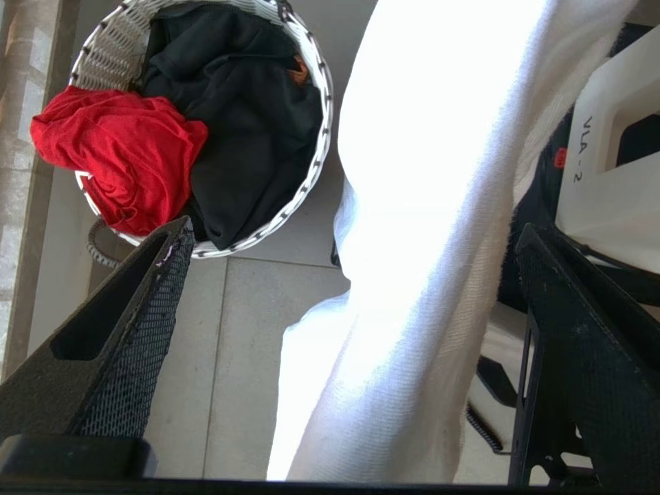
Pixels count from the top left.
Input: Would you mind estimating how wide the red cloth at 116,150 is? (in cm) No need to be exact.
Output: 23 cm
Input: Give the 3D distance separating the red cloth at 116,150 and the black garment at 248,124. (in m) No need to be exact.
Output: 0.18 m
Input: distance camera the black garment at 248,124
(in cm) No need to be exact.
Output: 63 cm
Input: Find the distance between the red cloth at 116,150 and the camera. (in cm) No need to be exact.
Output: 58 cm
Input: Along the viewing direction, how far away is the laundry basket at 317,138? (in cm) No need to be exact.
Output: 62 cm
